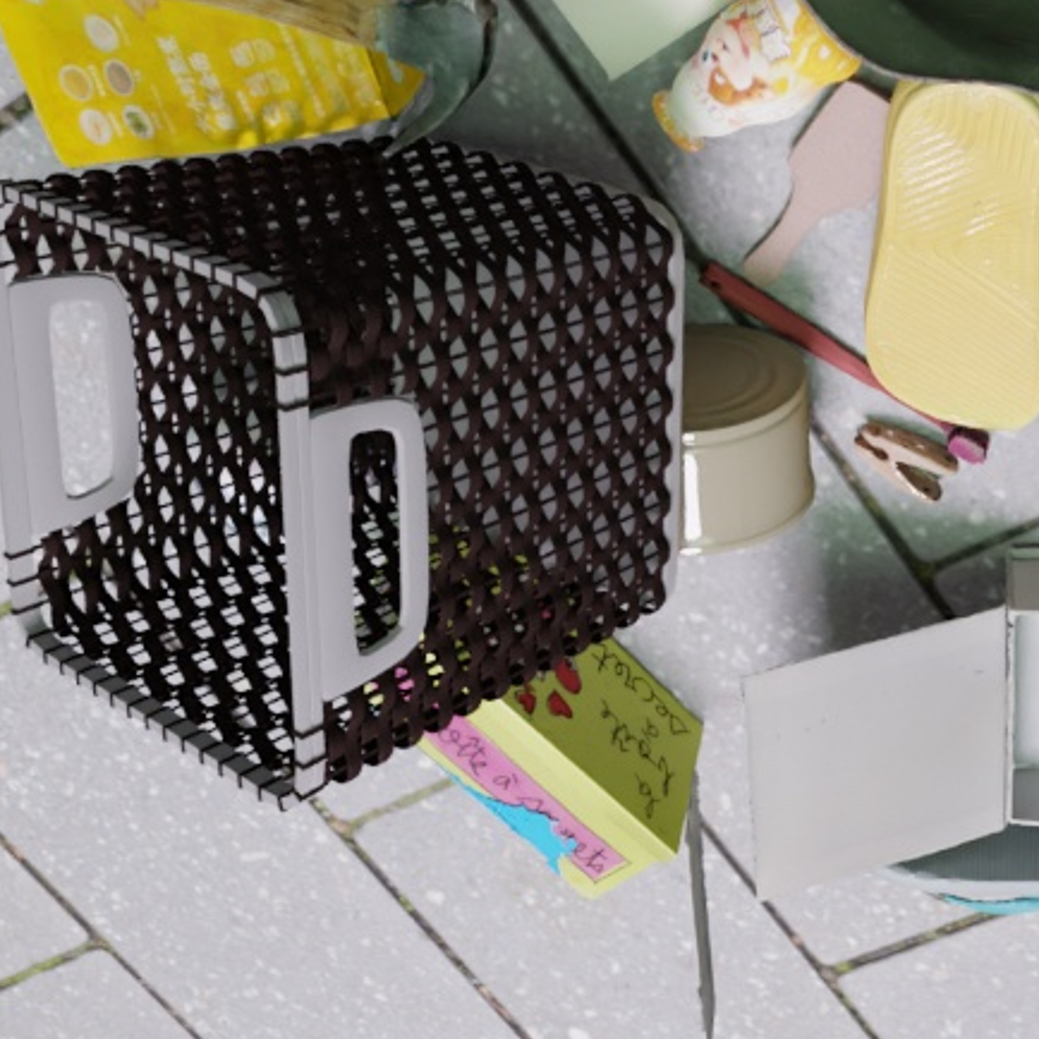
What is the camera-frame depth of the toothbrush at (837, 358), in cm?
120.5
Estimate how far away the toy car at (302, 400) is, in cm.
125.4
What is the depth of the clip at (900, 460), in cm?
122.4
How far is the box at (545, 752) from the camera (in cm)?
129.7
